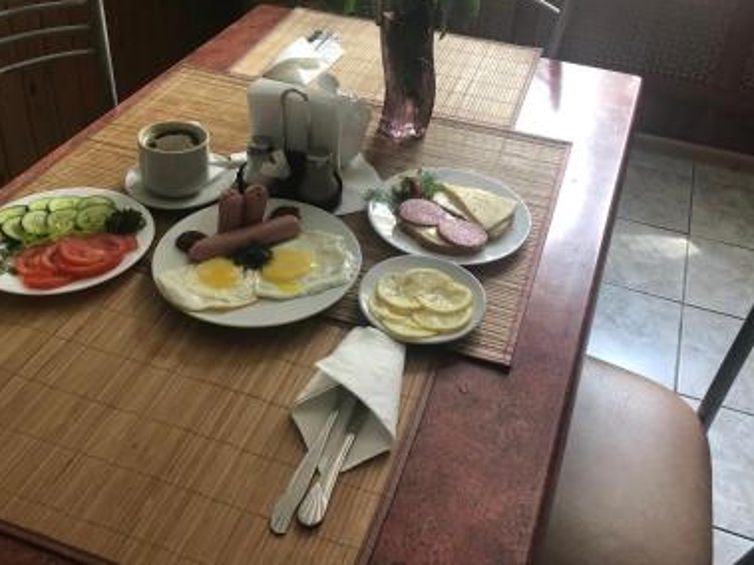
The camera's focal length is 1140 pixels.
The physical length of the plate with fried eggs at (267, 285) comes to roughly 0.23 m.
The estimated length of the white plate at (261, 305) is 0.23 m.
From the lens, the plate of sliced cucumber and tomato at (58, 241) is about 1.32 m away.
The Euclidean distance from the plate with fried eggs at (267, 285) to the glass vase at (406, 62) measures 0.40 m.
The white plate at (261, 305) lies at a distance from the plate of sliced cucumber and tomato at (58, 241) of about 0.26 m.
